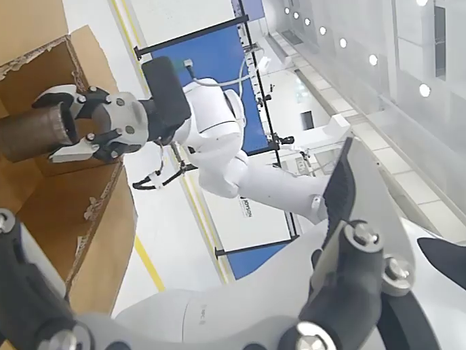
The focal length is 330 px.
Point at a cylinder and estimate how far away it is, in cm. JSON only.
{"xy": [36, 132], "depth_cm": 34.4}
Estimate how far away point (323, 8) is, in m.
7.648
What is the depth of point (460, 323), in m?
0.372
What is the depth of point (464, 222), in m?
4.920
